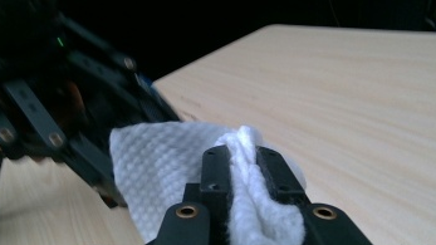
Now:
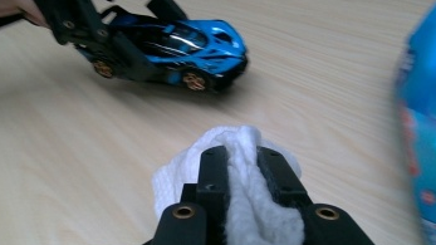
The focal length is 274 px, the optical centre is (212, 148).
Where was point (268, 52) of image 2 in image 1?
[391, 162]
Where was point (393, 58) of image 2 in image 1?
out of view
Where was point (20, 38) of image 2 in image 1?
hidden
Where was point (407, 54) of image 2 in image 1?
out of view
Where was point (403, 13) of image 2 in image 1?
out of view
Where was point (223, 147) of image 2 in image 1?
moved
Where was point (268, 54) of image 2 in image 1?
[392, 167]
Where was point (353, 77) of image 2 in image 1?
out of view
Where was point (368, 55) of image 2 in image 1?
out of view
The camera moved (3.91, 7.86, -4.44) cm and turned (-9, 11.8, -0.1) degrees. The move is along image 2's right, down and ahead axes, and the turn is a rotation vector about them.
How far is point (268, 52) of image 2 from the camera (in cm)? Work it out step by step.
Match in image 1: (391, 162)
Lens distortion: small
Corrected for the turn = (391, 162) rotated by (9, -11.8, 0.1) degrees = (320, 120)
Shift in y = 120 - 52 = 68 px
Pixels from centre = 120 - 148 = -28 px
Depth = (focal length * move down - pixels from centre * move ahead) / shift = (274 * 7.86 - (-28) * (-4.44)) / 68 = (2153.64 - 124.32) / 68 = 2029.32 / 68 = 29.8 cm
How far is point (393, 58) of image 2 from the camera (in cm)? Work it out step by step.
Match in image 1: out of view, so can't triangulate
Estimated depth: about 26.1 cm
